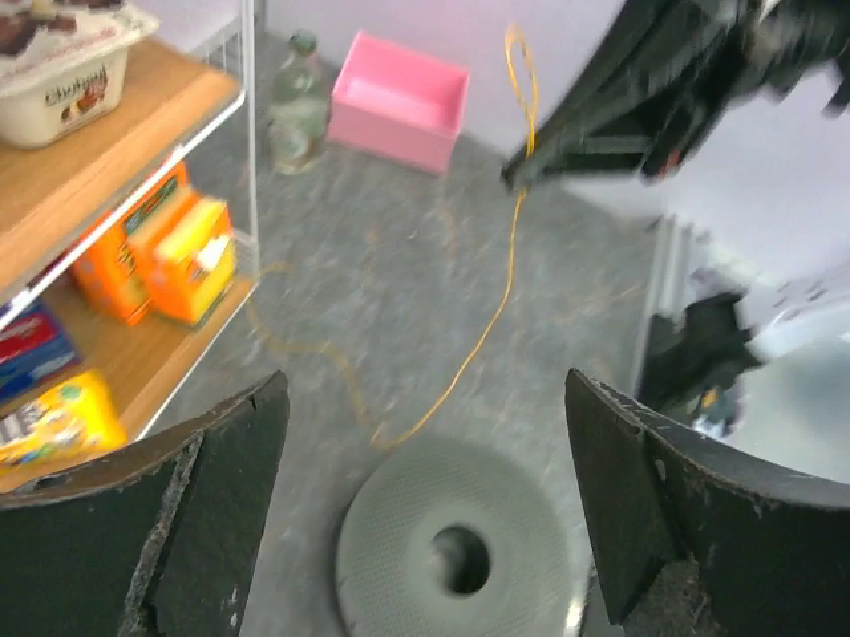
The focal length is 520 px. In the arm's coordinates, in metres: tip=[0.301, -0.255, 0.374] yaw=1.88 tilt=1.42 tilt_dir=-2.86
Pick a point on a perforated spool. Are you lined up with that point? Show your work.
Perforated spool: at (453, 547)
Where the gripper would land, going straight down: (349, 544)
Gap right in the picture ≈ 0.090 m
Gap up in the picture ≈ 0.004 m
Picture right, in the arm's axes = (cos(yaw), sin(yaw)) = (cos(1.88), sin(1.88)) = (-0.304, 0.953)
Picture up, in the arm's axes = (-sin(yaw), cos(yaw)) = (-0.953, -0.304)
Move = gap right · picture right + gap up · picture up = 0.090 · (-0.304, 0.953) + 0.004 · (-0.953, -0.304) = (-0.031, 0.085) m
Goal = tip + move = (0.301, -0.255) + (-0.031, 0.085) = (0.270, -0.170) m
Length of the move = √((-0.031)² + 0.085²) = 0.090 m
Lined up (within 0.02 m)? 0.090 ≥ 0.02, so no
